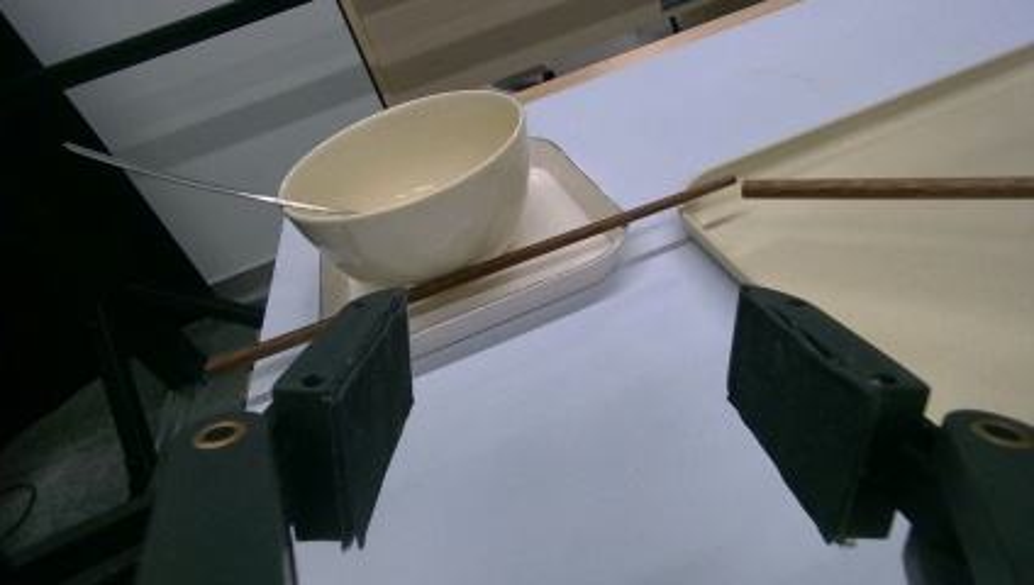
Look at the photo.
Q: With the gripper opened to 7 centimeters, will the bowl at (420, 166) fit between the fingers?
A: No
